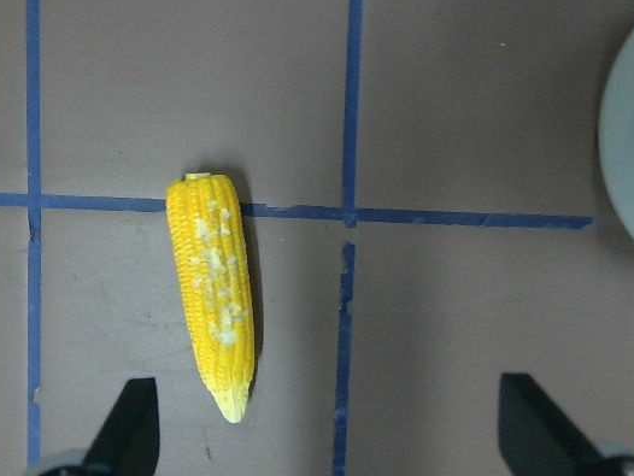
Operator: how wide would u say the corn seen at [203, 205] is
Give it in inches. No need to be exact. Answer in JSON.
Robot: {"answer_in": 2}
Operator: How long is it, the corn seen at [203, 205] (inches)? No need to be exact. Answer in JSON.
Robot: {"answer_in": 7}
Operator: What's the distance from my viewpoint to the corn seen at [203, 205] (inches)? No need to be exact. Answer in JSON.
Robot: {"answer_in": 15}
